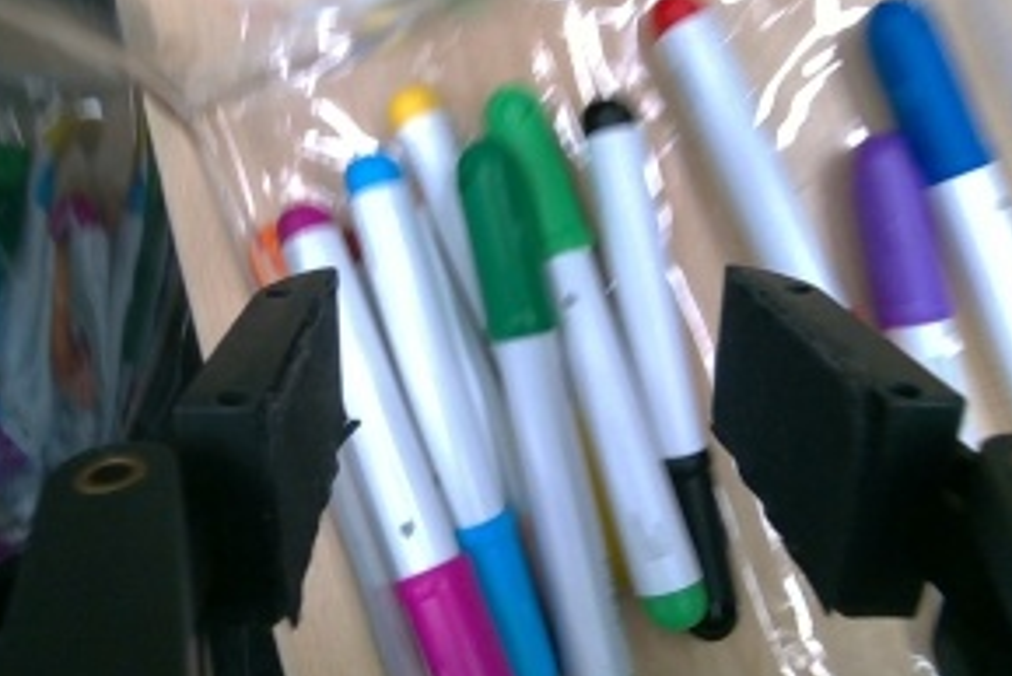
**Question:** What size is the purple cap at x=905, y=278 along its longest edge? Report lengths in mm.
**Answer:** 47

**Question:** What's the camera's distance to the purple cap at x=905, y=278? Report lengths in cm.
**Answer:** 18.2

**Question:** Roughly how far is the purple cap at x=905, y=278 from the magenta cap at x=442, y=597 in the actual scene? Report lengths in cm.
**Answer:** 13.2

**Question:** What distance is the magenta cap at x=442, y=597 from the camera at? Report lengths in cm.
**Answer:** 17.2

